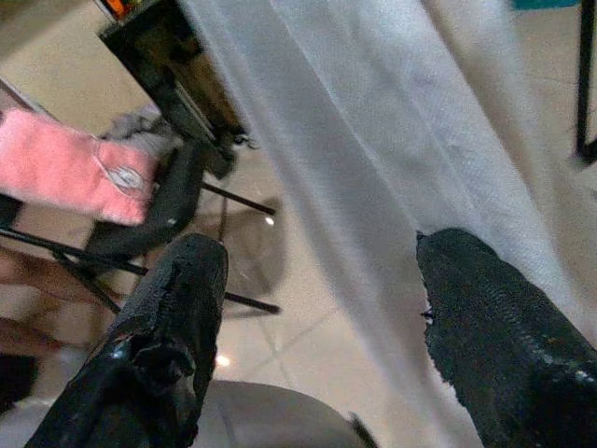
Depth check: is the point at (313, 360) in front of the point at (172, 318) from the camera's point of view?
nope
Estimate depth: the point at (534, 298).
about 6.5 cm
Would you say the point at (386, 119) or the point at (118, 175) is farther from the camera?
the point at (118, 175)
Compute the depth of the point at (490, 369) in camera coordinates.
about 6.6 cm
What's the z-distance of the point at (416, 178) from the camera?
about 9.7 cm
